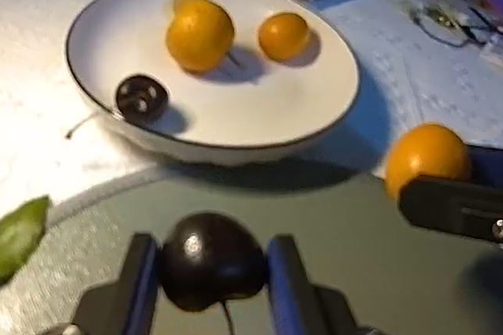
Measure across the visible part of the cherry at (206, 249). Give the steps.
Real span ≈ 2.4 cm
Endpoints: (197, 212), (221, 302)
Span in pixels = √((221 - 197)² + (302 - 212)²) = 93 px
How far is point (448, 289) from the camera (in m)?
0.204
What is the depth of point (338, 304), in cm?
9.2
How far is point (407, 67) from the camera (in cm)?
34.7
